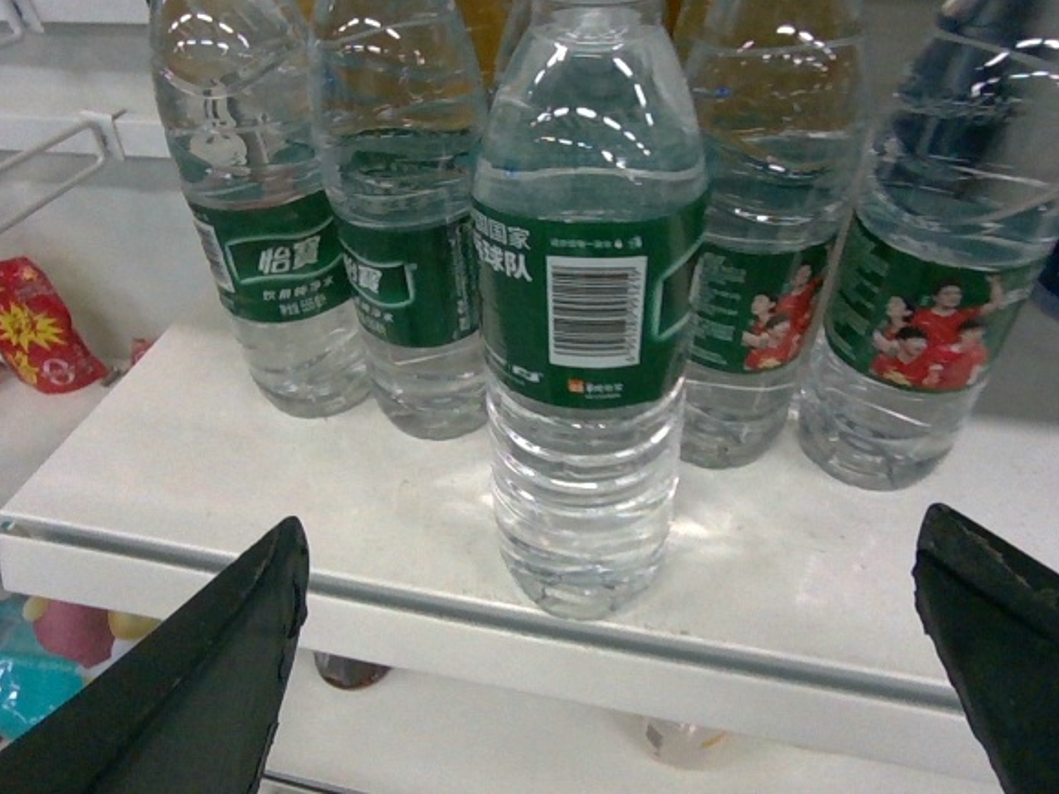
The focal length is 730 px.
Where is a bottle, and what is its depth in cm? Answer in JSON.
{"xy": [589, 180], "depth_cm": 15.4}
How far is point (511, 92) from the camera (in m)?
0.159
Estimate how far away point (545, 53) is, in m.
0.155
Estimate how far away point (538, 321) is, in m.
0.173
